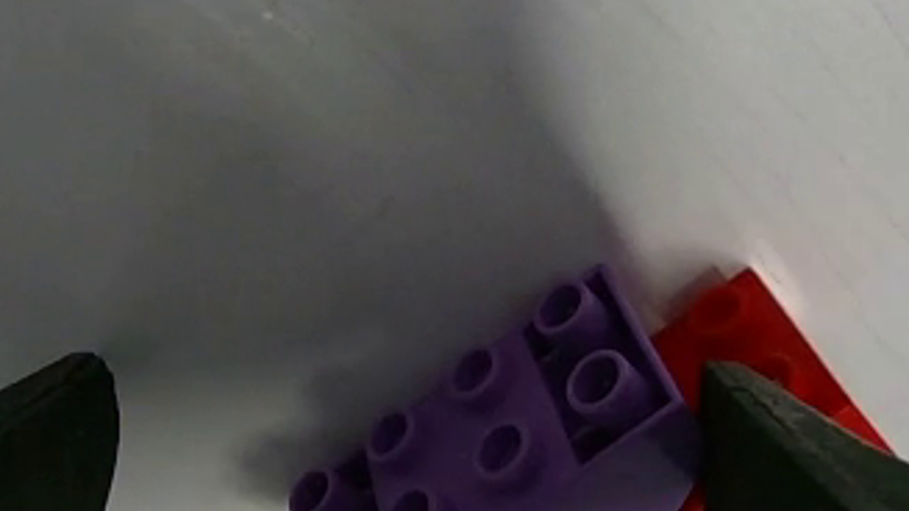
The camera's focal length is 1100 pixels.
Is it untrue that the red lego located at (735, 320) is not right of the joined purple brick located at (546, 459)?
Answer:
Yes.
Which way should the purple rounded brick located at (607, 390) slide to reach the nearer side edge of the photo, right or left?
Answer:
Right.
Compared with the purple rounded brick located at (607, 390), is the joined purple brick located at (546, 459) the object that calls for a wider grip from the robot hand?
Answer:
Yes.
If a card slides sideways across the lens and the joined purple brick located at (546, 459) is still visible after the red lego located at (735, 320) is hidden, which side did the card come from, left or right?
Answer:
Right.
Which side of the photo, bottom or top, should a crop start from so that the joined purple brick located at (546, 459) disappears before the red lego located at (735, 320)?
Answer:
Bottom.
